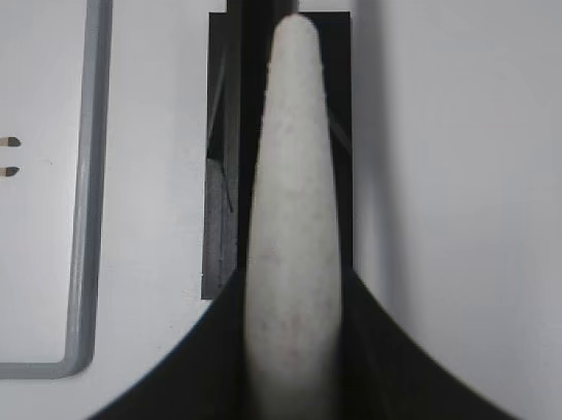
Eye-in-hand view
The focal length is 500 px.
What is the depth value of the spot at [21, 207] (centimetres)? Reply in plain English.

The spot at [21, 207] is at a depth of 27 cm.

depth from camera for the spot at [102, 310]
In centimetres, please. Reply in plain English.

The depth of the spot at [102, 310] is 26 cm.

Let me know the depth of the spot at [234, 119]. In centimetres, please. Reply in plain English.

The spot at [234, 119] appears at a camera distance of 15 cm.

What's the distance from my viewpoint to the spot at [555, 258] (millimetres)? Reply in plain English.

The camera is separated from the spot at [555, 258] by 254 mm.

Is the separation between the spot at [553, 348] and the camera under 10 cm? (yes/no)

No

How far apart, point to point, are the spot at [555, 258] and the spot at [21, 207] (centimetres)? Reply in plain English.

The segment joining the spot at [555, 258] and the spot at [21, 207] has a length of 27 cm.

